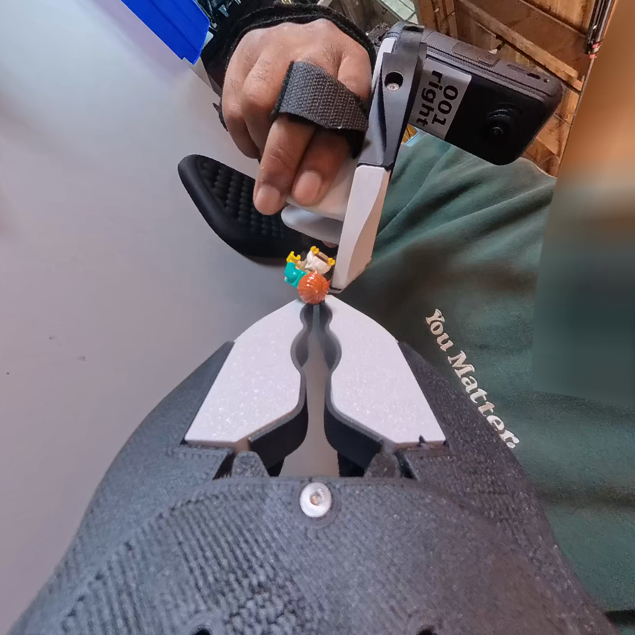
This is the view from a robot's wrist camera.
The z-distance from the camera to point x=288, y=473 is 183 millimetres.
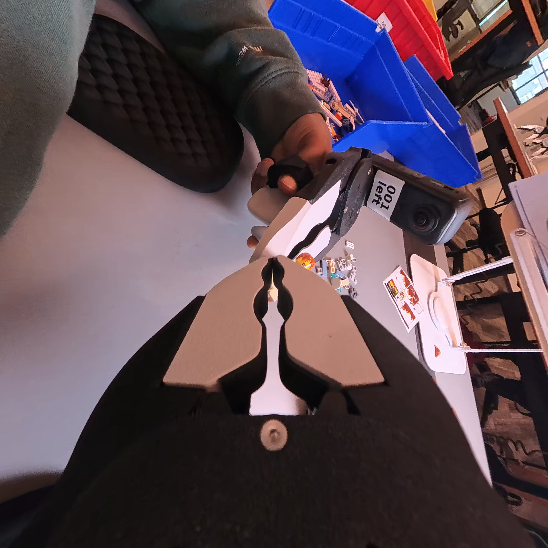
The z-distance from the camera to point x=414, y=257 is 476 millimetres.
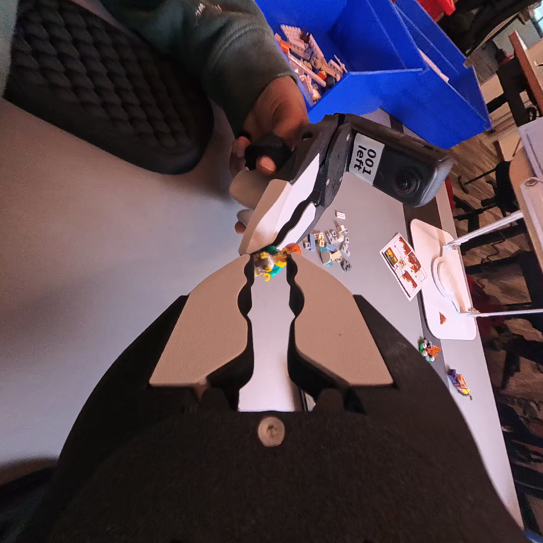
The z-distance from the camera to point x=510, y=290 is 2551 millimetres.
